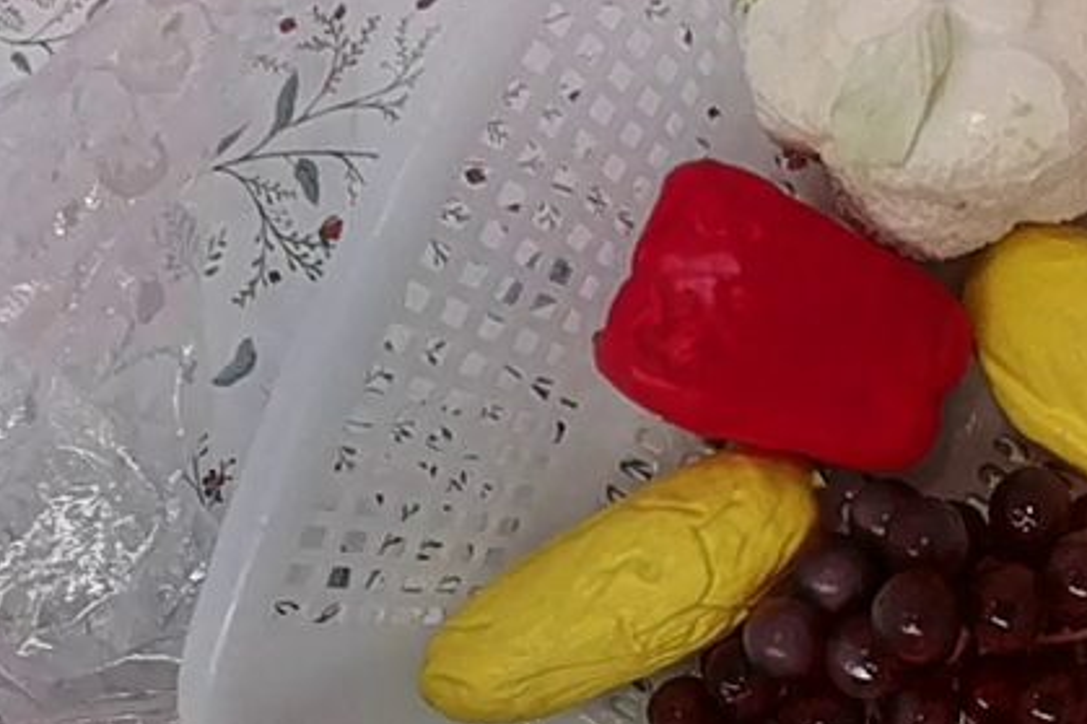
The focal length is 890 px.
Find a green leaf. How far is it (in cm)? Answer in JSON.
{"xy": [891, 89], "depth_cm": 16.3}
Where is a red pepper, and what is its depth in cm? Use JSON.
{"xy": [764, 328], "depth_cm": 18.9}
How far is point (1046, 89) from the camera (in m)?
0.15
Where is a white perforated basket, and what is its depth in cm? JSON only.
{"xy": [447, 426], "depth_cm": 22.8}
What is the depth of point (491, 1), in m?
0.18
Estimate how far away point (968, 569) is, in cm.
19.0
